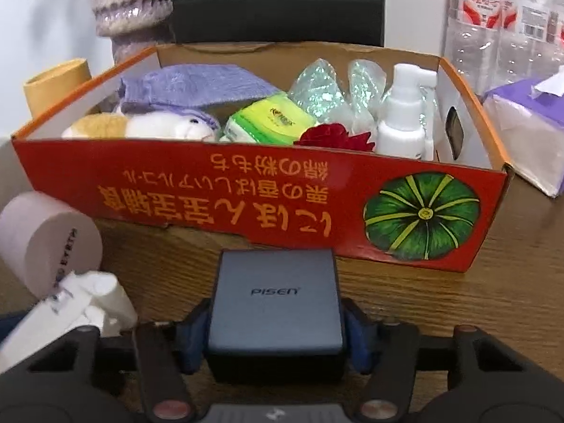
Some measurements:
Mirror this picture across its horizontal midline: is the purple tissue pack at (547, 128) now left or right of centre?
Right.

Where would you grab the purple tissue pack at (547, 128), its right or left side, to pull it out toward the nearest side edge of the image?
Right.

